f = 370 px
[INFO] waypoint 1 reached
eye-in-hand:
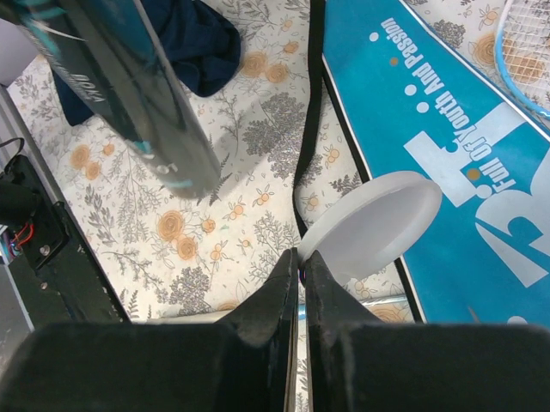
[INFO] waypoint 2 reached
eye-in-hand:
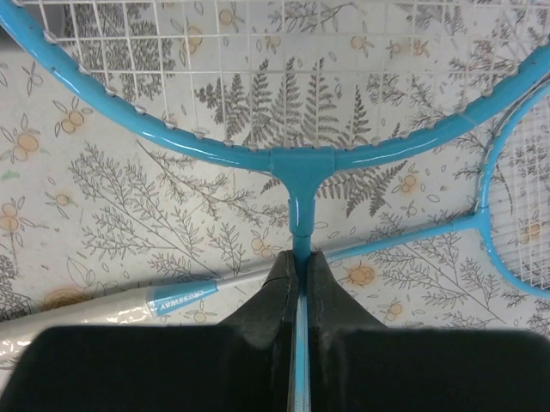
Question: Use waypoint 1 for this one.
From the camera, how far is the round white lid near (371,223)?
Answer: Depth: 0.154 meters.

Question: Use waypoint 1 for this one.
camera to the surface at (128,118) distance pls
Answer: The camera is 0.301 meters from the surface at (128,118).

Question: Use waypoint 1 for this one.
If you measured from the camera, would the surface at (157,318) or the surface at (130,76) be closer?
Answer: Looks like the surface at (130,76).

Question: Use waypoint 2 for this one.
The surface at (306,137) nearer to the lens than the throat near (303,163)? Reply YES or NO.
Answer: NO

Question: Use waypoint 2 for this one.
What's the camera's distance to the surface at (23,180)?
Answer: I'd estimate 0.269 meters.

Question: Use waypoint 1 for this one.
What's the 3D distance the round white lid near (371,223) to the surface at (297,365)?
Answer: About 0.073 meters apart.

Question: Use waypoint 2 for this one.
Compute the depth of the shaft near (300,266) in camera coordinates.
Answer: Around 0.124 meters.

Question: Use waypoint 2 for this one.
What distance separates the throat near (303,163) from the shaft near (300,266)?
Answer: Just about 0.034 meters.

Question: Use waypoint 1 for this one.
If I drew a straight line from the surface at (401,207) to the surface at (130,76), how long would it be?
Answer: It comes to 0.215 meters.

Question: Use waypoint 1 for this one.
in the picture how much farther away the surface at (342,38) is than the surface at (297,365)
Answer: About 0.322 meters further away.

